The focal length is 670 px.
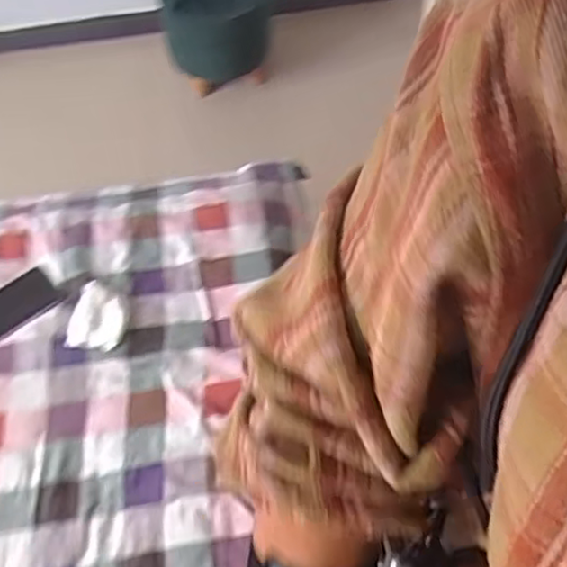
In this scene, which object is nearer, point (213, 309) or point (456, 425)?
point (456, 425)

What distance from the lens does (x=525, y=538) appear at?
0.759ft

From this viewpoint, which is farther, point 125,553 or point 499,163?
point 125,553

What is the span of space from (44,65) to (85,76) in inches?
4.94

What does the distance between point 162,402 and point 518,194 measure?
70.5 centimetres

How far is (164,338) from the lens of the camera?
2.990 feet

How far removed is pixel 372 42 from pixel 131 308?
4.873 feet

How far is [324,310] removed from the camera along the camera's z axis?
1.018 feet

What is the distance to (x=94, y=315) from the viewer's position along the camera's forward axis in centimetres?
90.3

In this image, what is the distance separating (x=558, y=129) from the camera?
0.635 ft

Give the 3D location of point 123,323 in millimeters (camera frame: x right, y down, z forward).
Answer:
(-213, 50, 901)

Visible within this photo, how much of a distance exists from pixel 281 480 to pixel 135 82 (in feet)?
6.14

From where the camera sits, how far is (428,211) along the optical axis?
0.727 feet

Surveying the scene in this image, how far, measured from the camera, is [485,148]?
0.20 metres

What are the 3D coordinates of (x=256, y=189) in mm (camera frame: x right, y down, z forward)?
(-43, -148, 1024)

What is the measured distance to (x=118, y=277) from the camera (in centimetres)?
95.5

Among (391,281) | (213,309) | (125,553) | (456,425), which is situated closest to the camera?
(391,281)

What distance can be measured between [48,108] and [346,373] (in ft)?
6.21

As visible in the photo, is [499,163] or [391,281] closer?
[499,163]

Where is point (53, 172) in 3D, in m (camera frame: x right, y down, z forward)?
(-0.762, -0.372, 2.177)

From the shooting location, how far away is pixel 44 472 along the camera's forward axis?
32.32 inches

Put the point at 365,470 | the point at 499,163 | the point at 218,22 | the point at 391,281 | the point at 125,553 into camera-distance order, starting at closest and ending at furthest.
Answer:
the point at 499,163 < the point at 391,281 < the point at 365,470 < the point at 125,553 < the point at 218,22

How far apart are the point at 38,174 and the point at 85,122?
238 millimetres
